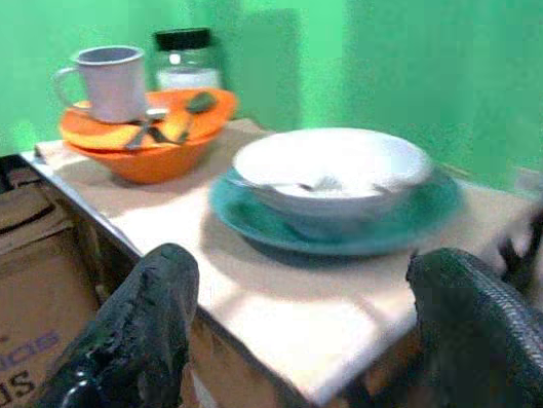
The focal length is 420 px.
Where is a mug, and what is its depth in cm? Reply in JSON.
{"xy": [110, 71], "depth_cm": 46.3}
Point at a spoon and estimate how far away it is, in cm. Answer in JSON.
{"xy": [156, 114], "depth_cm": 49.7}
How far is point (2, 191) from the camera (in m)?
0.875
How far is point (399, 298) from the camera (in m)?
0.277
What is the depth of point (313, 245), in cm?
28.7
